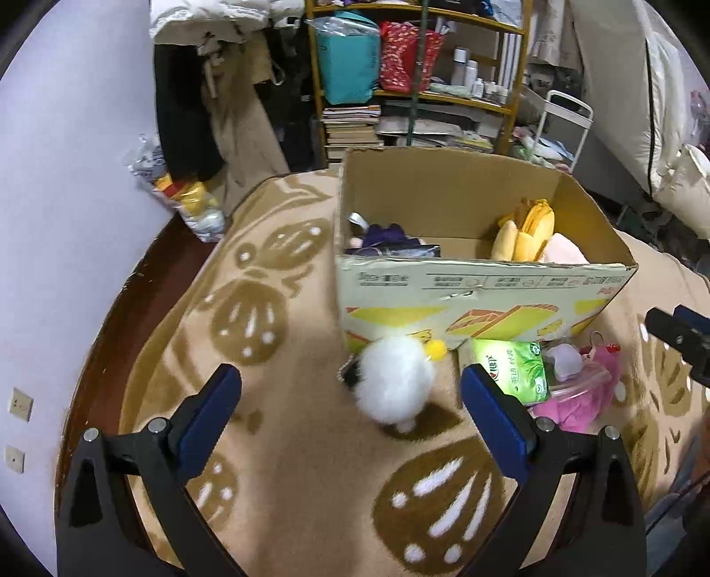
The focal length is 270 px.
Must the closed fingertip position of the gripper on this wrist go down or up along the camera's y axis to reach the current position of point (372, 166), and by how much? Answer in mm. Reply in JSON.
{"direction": "up", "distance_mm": 146}

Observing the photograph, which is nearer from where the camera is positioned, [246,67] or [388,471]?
[388,471]

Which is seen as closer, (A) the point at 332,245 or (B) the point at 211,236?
(A) the point at 332,245

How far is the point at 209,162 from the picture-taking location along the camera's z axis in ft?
2.360

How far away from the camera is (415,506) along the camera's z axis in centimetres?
14.9

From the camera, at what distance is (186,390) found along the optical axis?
21.6 centimetres

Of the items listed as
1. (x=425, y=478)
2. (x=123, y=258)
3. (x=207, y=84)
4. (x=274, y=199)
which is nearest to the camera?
(x=425, y=478)

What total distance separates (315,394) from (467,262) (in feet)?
0.506

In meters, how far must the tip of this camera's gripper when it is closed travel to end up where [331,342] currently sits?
0.108

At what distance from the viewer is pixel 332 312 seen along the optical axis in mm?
256

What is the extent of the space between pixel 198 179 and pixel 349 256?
866 millimetres

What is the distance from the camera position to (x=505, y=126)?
74.8 centimetres

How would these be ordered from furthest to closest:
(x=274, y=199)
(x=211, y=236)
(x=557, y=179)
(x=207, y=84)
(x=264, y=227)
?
(x=211, y=236) → (x=207, y=84) → (x=274, y=199) → (x=264, y=227) → (x=557, y=179)

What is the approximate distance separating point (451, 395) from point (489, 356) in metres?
0.045

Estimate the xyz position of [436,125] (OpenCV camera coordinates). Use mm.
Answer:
(305, -585, 823)

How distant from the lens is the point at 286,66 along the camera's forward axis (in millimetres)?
717

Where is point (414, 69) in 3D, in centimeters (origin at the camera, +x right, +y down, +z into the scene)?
(19.5, -67.9, 62.6)

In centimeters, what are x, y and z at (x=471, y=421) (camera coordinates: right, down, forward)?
(9.4, 10.4, 18.2)

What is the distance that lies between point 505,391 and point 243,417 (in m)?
0.209

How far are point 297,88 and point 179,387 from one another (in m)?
0.994

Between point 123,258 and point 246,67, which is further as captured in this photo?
point 123,258

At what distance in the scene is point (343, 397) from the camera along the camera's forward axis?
0.205 metres

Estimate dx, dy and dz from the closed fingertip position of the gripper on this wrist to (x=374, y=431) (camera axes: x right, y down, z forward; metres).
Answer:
(0.018, 0.072, 0.056)

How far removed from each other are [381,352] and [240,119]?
0.880 m

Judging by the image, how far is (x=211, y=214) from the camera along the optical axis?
0.881m

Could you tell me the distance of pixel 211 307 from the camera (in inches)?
10.50

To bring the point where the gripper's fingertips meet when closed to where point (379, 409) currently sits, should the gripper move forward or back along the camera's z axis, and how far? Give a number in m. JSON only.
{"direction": "forward", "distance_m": 0.030}
